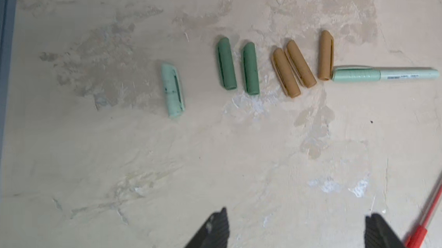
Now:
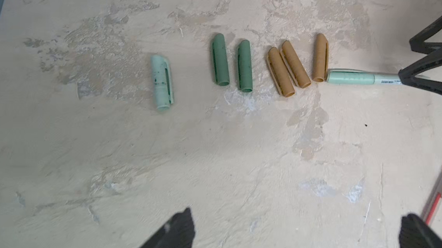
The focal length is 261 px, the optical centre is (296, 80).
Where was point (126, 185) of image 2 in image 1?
[149, 188]
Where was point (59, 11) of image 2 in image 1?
[68, 22]
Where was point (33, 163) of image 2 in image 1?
[64, 171]
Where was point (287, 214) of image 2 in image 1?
[297, 209]
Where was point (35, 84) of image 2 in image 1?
[55, 97]
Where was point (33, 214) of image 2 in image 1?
[70, 217]
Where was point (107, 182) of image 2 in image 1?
[131, 187]
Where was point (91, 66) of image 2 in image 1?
[104, 77]
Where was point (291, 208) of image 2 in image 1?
[300, 204]
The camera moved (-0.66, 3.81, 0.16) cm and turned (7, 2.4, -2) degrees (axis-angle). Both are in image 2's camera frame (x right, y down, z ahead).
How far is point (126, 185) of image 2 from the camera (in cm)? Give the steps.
In image 1: (149, 188)
Lens distortion: small, but non-square pixels can throw off triangulation
Estimated depth: about 24.6 cm
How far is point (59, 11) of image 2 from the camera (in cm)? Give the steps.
In image 1: (68, 22)
Lens distortion: small
Corrected for the turn = (68, 22) rotated by (-7, -2.4, 2) degrees = (55, 45)
Shift in y = 45 - 11 = 34 px
Pixels from centre = 45 - 80 = -35 px
Depth = (focal length * move down - pixels from centre * move ahead) / shift = (261 * 3.81 - (-35) * 0.16) / 34 = (994.41 - (-5.6)) / 34 = 1000.01 / 34 = 29.4 cm
